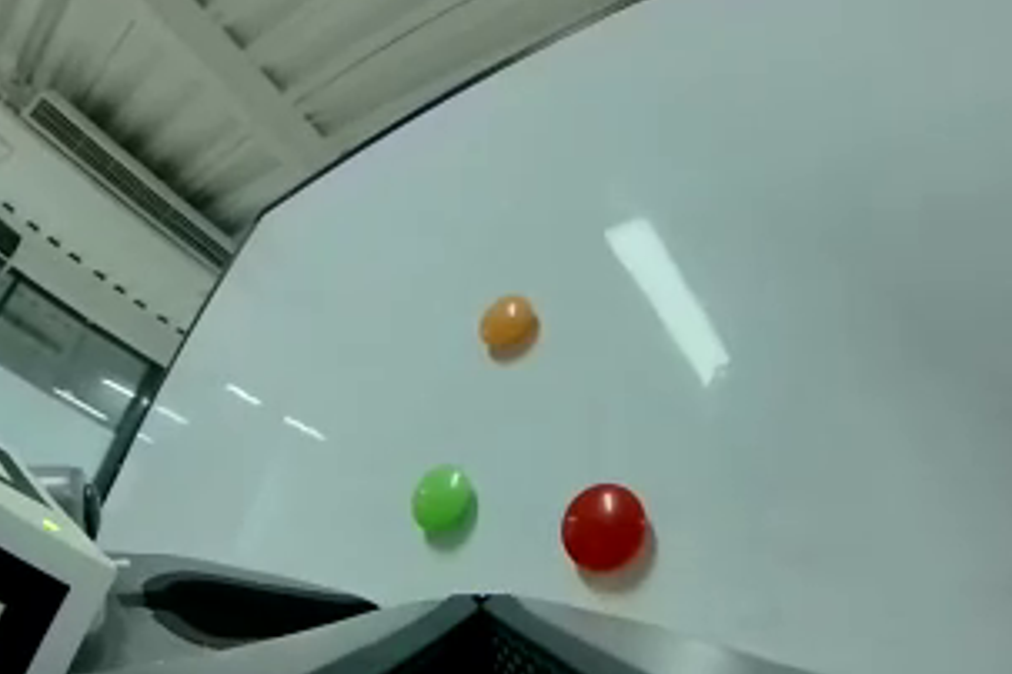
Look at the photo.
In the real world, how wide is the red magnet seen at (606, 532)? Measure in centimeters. 2.8
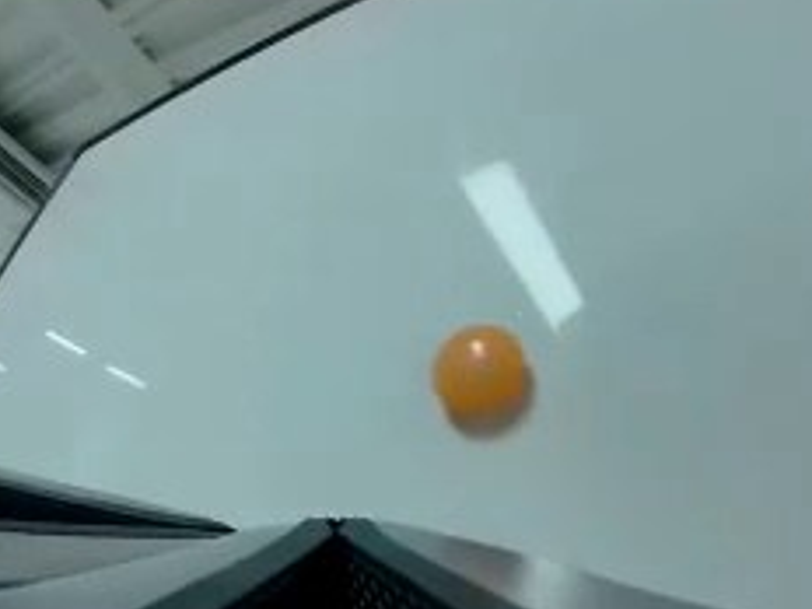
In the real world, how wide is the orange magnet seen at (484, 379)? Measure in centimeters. 3.0
